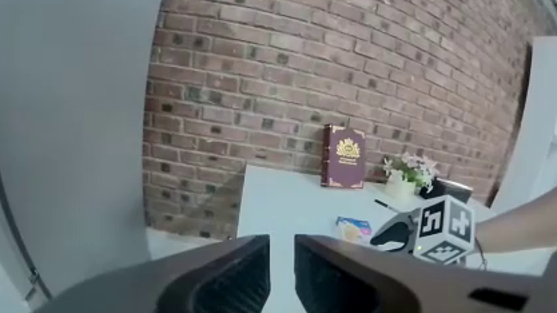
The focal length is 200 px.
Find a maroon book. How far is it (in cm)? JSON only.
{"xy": [343, 165], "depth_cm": 68.1}
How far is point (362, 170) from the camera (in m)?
0.696
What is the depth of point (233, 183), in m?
0.755
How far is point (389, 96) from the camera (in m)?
0.748
